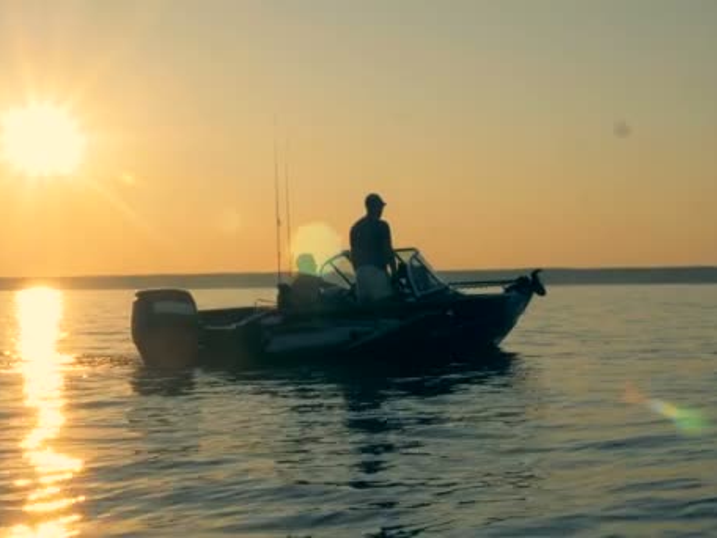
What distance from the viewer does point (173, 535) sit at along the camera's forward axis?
8.80 meters

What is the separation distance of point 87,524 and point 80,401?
32.1 ft

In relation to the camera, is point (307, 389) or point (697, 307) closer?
point (307, 389)

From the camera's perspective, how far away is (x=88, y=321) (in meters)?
58.5

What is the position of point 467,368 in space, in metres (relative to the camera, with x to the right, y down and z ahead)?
(2.02, 1.85, 22.72)

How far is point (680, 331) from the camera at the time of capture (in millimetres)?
36543

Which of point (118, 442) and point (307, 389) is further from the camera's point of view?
point (307, 389)

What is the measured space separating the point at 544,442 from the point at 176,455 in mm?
3838

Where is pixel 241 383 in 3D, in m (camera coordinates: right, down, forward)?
(-1.99, 1.93, 20.80)

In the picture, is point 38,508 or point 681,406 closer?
point 38,508

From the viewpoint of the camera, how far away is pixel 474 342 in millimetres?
24034

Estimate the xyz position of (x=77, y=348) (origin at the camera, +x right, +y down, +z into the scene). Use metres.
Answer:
(-7.69, 2.18, 33.60)

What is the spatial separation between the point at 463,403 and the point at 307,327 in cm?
632

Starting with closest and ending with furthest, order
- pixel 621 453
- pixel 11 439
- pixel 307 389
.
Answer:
pixel 621 453 < pixel 11 439 < pixel 307 389

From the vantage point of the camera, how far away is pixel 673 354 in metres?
26.5

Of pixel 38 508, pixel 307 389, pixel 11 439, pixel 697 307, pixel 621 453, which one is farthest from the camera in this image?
pixel 697 307

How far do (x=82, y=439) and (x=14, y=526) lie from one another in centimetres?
500

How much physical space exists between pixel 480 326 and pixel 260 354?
4.33 metres

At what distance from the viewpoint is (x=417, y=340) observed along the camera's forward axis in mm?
22587

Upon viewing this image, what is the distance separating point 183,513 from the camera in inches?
376

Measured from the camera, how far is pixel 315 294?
2304 cm

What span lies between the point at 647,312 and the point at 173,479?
4630 centimetres

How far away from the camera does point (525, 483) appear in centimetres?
1049
